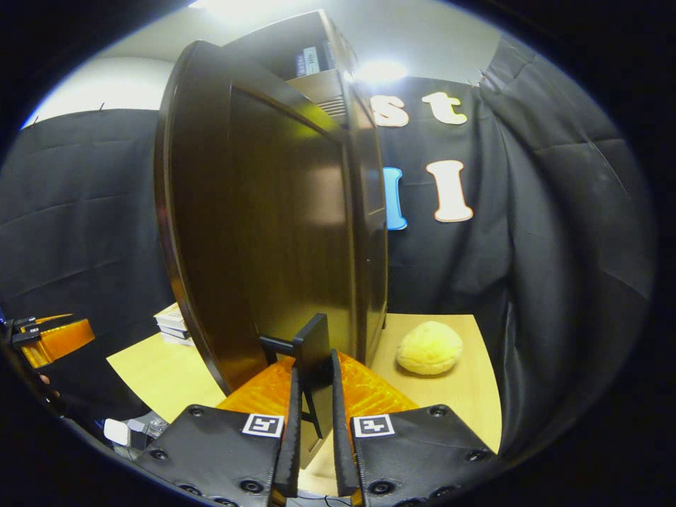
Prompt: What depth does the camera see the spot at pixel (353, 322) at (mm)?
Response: 344 mm.

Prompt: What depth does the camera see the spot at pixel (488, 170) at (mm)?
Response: 699 mm.

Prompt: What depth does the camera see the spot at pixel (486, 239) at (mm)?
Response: 744 mm.

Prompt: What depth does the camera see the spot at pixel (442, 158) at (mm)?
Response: 785 mm.

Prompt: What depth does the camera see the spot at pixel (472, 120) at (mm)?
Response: 686 mm.

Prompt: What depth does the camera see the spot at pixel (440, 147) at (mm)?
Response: 777 mm.

